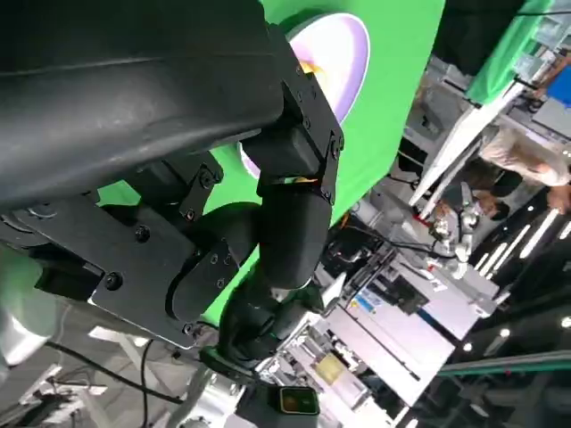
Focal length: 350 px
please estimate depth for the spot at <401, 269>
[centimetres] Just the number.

318.4

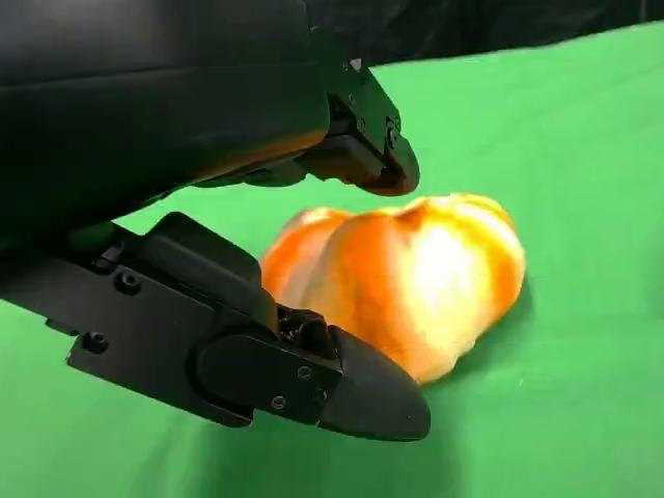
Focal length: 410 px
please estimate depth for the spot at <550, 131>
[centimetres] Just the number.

25.7

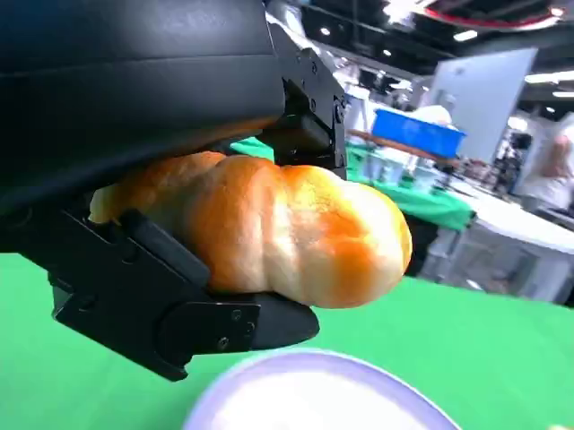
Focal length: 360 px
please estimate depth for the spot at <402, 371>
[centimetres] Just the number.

33.1

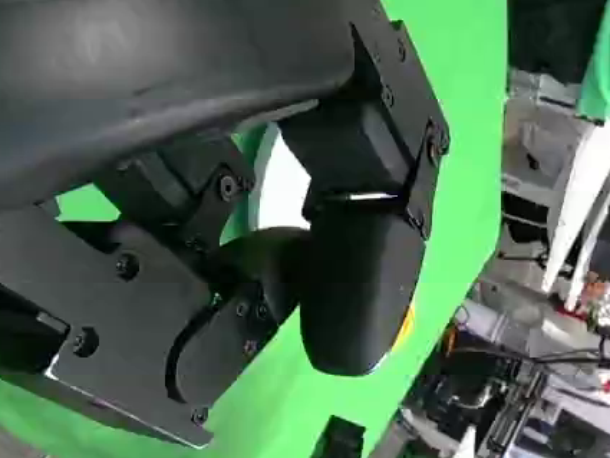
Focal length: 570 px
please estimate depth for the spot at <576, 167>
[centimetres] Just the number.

110.0

